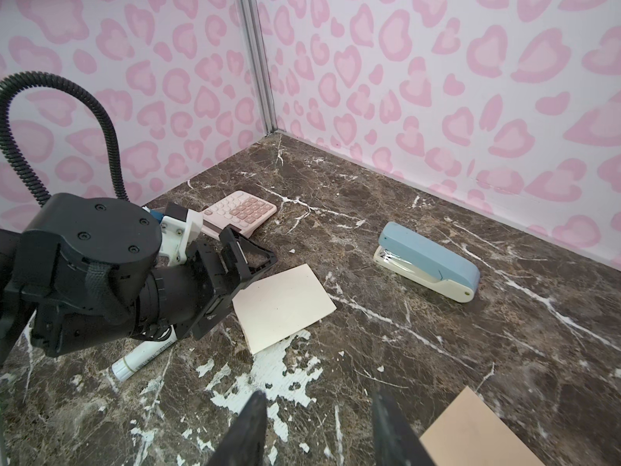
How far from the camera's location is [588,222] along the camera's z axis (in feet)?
1.348

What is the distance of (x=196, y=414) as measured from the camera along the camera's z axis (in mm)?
317

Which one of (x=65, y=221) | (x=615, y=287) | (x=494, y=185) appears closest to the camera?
(x=65, y=221)

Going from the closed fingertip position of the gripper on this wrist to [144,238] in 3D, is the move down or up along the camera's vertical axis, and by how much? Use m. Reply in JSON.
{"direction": "up", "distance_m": 0.047}

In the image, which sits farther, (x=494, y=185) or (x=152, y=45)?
(x=152, y=45)

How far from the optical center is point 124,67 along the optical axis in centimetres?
55.8

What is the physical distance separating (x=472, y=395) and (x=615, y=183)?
14.16 inches

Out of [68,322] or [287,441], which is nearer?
[68,322]

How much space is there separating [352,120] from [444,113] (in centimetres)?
21.9

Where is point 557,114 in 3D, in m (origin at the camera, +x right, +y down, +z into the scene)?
(0.365, -0.163, 0.374)

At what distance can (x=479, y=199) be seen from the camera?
0.514 m

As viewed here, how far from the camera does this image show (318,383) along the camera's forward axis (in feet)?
1.070

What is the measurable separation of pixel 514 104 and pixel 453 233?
8.29 inches

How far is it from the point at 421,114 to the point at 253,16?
493 mm

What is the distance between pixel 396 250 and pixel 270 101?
62.3 centimetres

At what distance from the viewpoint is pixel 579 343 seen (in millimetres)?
323

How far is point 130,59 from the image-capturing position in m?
0.560

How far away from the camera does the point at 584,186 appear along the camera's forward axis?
0.392 m

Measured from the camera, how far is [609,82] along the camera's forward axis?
1.065 ft

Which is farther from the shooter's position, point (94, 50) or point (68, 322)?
point (94, 50)

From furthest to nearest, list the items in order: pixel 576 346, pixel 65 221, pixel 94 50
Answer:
pixel 94 50, pixel 576 346, pixel 65 221

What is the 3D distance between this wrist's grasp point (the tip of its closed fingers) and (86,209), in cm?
18.6

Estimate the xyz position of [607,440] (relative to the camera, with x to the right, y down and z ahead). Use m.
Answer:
(0.308, 0.201, 0.260)

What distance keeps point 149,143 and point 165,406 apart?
55.8 cm

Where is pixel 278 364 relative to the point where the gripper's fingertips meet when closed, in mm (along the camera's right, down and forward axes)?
(-44, 112, 253)

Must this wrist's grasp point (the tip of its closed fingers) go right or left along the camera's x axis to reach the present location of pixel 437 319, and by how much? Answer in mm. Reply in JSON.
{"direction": "right", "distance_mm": 179}

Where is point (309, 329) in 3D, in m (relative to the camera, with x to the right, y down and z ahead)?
(-0.001, 0.130, 0.373)
